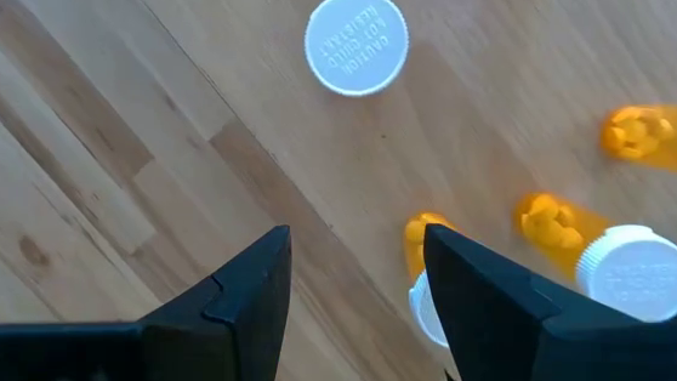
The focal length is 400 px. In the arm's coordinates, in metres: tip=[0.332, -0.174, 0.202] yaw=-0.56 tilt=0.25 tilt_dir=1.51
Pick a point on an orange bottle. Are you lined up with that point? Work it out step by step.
Orange bottle: pixel (654, 135)
Spot straight below the gripper: (368, 196)
Error right in the picture ~ 0.106 m
Error up in the picture ~ 0.028 m
Picture right, in the arm's axes = (cos(yaw), sin(yaw)) = (cos(-0.56), sin(-0.56)) = (0.847, -0.531)
Picture up, in the arm's axes = (-sin(yaw), cos(yaw)) = (0.531, 0.847)
Move = error right * picture right + error up * picture up = 0.106 * (0.847, -0.531) + 0.028 * (0.531, 0.847) = (0.105, -0.033) m
Target = tip + move = (0.332, -0.174) + (0.105, -0.033) = (0.437, -0.207) m
Length of the move = sqrt(0.105**2 + (-0.033)**2) = 0.110 m
Lined up (within 0.02 m)? 0.110 >= 0.02, so no
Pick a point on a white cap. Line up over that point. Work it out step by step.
White cap: pixel (356, 30)
Spot straight below the gripper: (368, 196)
Error right in the picture ~ -0.004 m
Error up in the picture ~ 0.055 m
Picture right, in the arm's axes = (cos(yaw), sin(yaw)) = (cos(-0.56), sin(-0.56)) = (0.847, -0.531)
Picture up, in the arm's axes = (-sin(yaw), cos(yaw)) = (0.531, 0.847)
Move = error right * picture right + error up * picture up = -0.004 * (0.847, -0.531) + 0.055 * (0.531, 0.847) = (0.026, 0.049) m
Target = tip + move = (0.332, -0.174) + (0.026, 0.049) = (0.358, -0.125) m
Length of the move = sqrt(0.026**2 + 0.049**2) = 0.055 m
Already lined up (within 0.02 m)? 0.055 >= 0.02, so no
